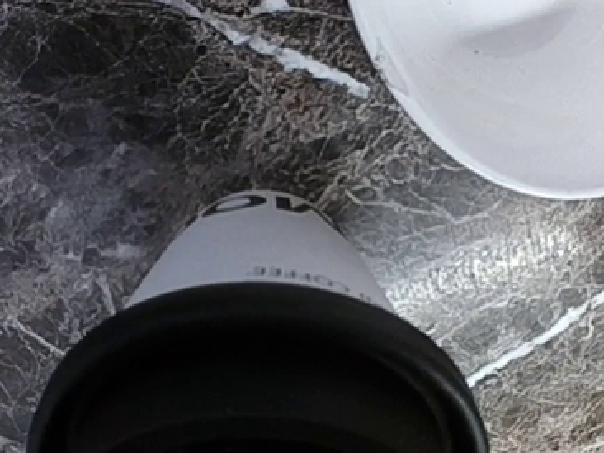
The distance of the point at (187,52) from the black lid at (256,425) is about 0.133 metres.
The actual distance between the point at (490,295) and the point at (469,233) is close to 0.028 metres.
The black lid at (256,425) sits 0.071 metres from the camera.
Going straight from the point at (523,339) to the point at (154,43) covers 0.178 metres.
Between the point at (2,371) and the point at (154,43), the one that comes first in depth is the point at (154,43).
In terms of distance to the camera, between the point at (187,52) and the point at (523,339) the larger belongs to the point at (523,339).
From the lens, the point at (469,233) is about 0.198 metres away.
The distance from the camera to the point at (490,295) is 0.208 metres.
